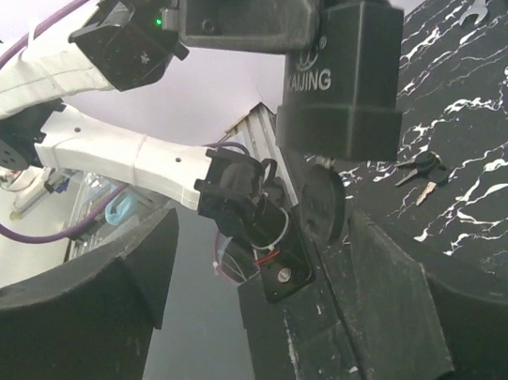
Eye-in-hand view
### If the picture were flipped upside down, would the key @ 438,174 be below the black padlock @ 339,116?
no

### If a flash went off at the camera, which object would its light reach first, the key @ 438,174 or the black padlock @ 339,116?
the black padlock

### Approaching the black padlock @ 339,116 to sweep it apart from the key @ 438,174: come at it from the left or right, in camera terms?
right

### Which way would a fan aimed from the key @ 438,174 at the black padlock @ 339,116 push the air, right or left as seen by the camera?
left

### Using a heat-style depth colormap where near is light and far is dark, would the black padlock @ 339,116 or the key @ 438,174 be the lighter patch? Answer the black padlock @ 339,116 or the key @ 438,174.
the black padlock

